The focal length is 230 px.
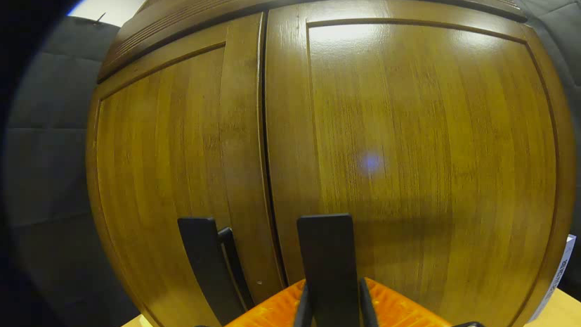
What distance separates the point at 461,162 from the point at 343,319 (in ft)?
0.470

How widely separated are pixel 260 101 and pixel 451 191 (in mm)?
150

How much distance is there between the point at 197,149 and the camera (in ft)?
0.551

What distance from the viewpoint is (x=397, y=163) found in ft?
0.434

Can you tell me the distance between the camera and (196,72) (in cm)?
17.0

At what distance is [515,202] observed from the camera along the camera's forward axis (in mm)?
105

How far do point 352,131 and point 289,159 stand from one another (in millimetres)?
46

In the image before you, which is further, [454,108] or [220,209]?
[220,209]

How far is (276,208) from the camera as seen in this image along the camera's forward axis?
15.3 centimetres

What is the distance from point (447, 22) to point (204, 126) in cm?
21.8

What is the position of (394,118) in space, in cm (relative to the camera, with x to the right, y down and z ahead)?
(6.6, -3.4, 13.2)

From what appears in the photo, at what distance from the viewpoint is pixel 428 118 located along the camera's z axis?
0.414ft

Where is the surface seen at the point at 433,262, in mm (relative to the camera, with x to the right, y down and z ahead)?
(100, 82, 125)

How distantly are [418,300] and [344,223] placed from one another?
113mm

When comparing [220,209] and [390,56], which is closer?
[390,56]

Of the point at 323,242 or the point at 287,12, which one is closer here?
the point at 323,242

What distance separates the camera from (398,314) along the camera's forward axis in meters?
0.074

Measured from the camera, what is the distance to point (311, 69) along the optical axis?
0.146 metres

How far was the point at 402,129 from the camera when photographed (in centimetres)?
13.1

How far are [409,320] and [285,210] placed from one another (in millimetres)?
108

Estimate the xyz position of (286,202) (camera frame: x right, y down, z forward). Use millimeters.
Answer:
(-3, 30, 151)
